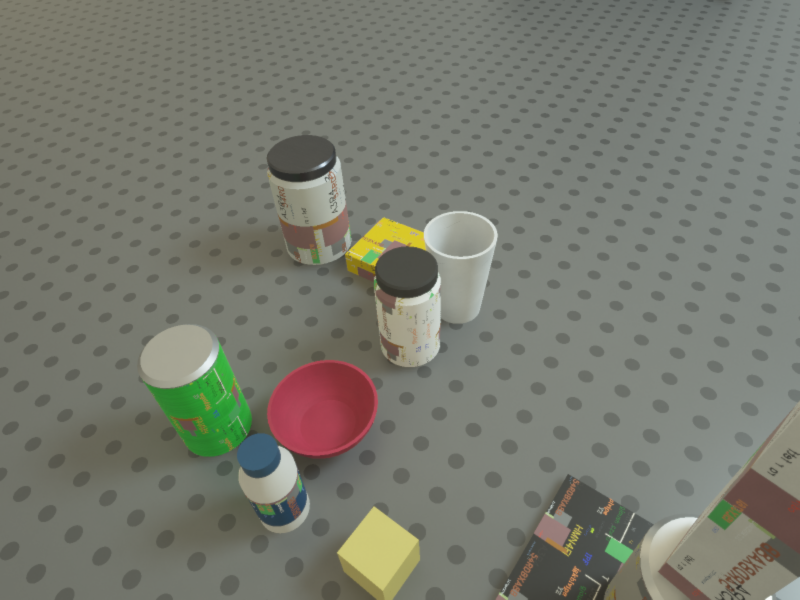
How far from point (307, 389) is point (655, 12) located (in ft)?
3.77

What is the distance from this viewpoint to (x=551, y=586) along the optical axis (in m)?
0.42

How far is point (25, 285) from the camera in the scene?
2.289 feet

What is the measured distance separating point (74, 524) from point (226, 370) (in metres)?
0.19

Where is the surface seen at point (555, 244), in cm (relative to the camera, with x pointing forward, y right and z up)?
(70.3, 19.7, 7.0)

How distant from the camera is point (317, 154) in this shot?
616mm

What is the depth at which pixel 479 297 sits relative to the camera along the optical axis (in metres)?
0.60

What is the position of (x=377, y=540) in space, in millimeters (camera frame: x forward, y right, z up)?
(420, -17, -182)

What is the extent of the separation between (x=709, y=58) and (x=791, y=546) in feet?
3.46

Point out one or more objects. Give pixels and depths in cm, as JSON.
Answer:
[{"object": "jar", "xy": [309, 198], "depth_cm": 61.7}]

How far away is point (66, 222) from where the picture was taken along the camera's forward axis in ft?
2.57

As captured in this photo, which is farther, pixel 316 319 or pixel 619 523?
pixel 316 319

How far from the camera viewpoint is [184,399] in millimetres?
449

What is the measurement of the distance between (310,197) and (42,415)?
355 millimetres

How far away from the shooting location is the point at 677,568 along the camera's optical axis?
12.14 inches

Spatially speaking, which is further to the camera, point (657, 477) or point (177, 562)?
point (657, 477)

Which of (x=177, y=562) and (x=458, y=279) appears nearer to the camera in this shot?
(x=177, y=562)

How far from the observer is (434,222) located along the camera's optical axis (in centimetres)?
57.7
